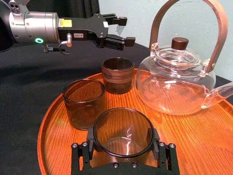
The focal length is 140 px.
The spot at (209, 119) lies at a distance from the tray at (204, 140) of about 5.1cm.
Checking the tray at (204, 140) against the spot at (76, 73), the one with less depth is the tray at (204, 140).
The estimated distance from the spot at (191, 99) to the spot at (138, 148) is 12.2cm.
Between the spot at (76, 73) and the spot at (36, 77), the distance is 11.2cm.
The depth at the spot at (209, 119) is 25.1cm.
Between the spot at (97, 49) and the spot at (36, 77), the lens is nearest to the spot at (36, 77).
The range from the camera to the spot at (151, 89) is 25.5cm.
Looking at the spot at (191, 99) and the spot at (138, 148), the camera sits closer to the spot at (138, 148).
